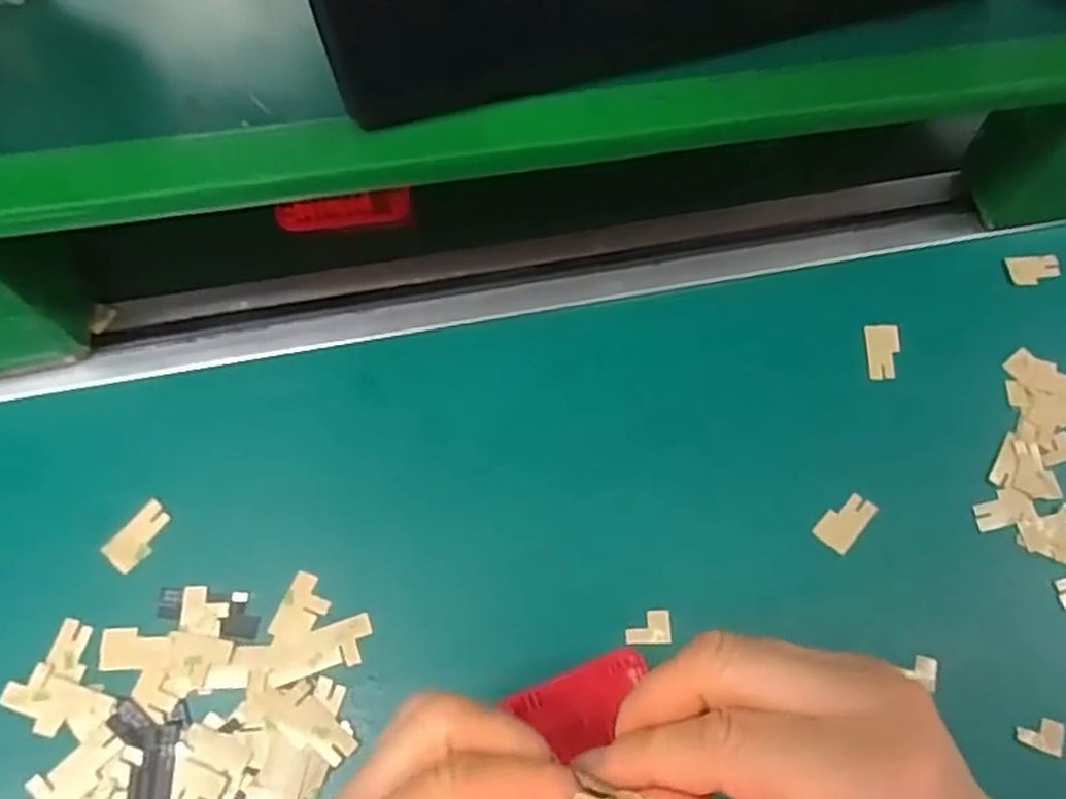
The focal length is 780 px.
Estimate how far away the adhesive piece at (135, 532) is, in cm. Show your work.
Edge pixels: (110, 565), (166, 510)
True span: about 3.2 cm
Span in pixels = sqrt((166 - 110)^2 + (565 - 510)^2) = 78 px
Depth = focal length * true span / span in pixels = 780 * 3.2 / 78 = 32.0 cm
